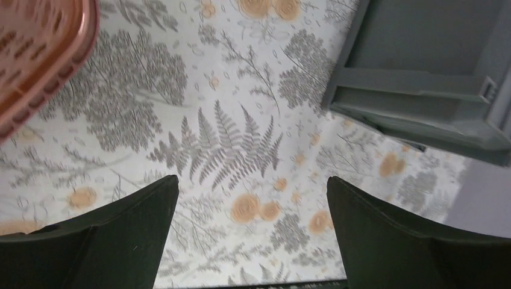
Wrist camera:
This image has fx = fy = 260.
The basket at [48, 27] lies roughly 7.0 inches from the fingertips.
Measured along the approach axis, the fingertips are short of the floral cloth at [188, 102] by 4.5 inches.
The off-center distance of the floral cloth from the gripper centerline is 2.5 inches to the left.
